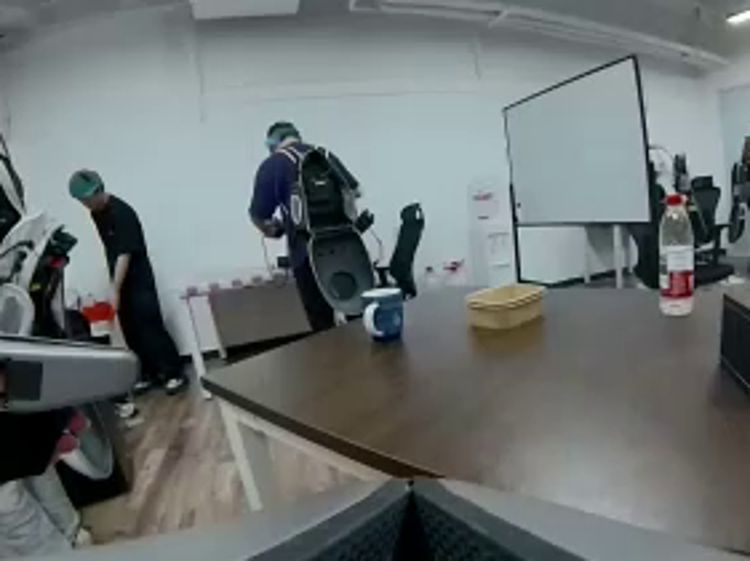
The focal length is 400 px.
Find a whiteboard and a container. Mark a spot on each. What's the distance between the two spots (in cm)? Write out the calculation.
Whiteboard: at (577, 137), depth ≈ 243.1 cm
Container: at (500, 308), depth ≈ 77.5 cm
Difference across the image ≈ 129.1 cm
Depth difference = 243.1 − 77.5 = 165.6 cm
Distance = √(difference across the image² + depth difference²) = √(129.1² + 165.6²) = 210.0 cm
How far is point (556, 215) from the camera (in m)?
2.744
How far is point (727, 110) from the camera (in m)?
4.711
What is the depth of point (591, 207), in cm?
243.8
